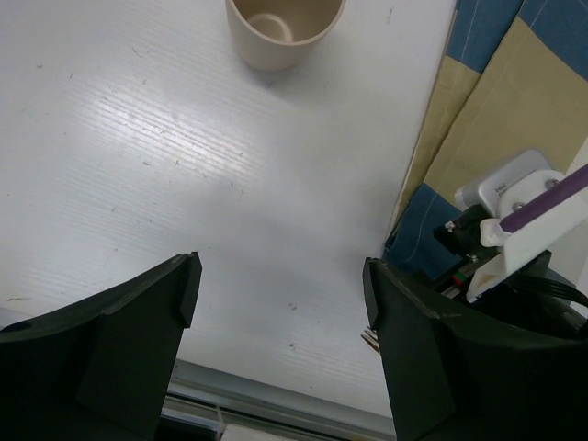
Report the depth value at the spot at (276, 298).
approximately 13.8 in
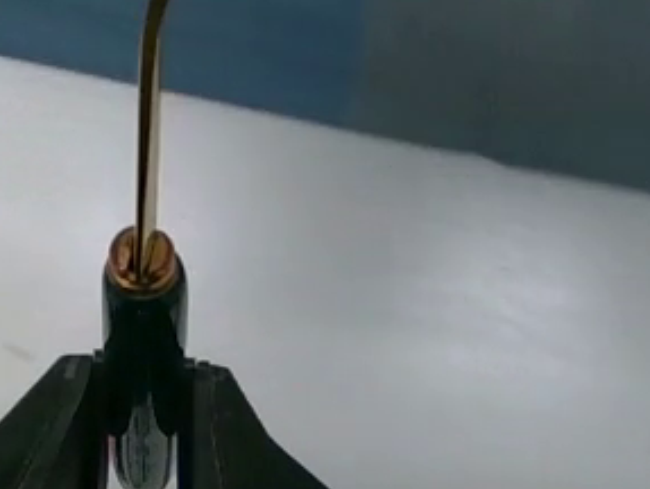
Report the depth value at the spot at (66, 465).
approximately 3.7 in
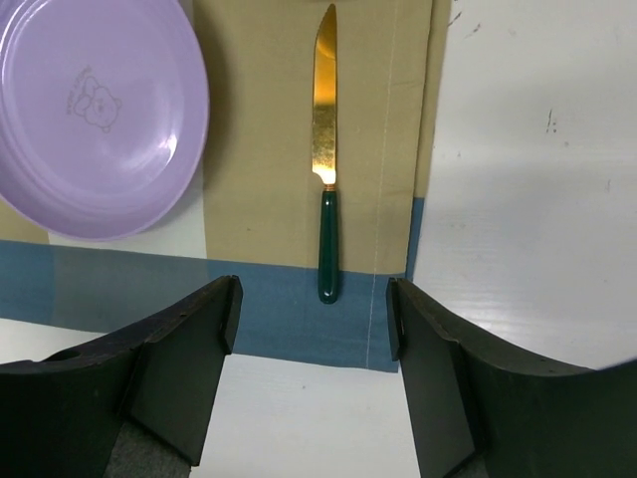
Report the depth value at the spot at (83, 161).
approximately 11.6 in
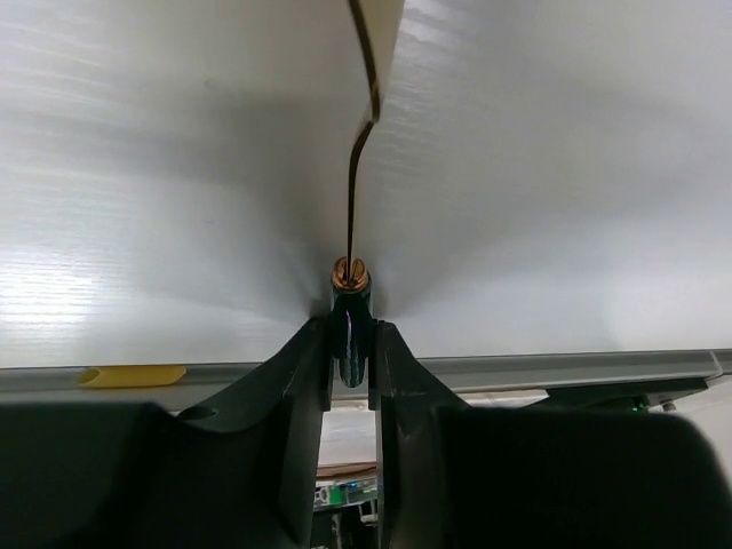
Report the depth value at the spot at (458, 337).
approximately 7.2 in
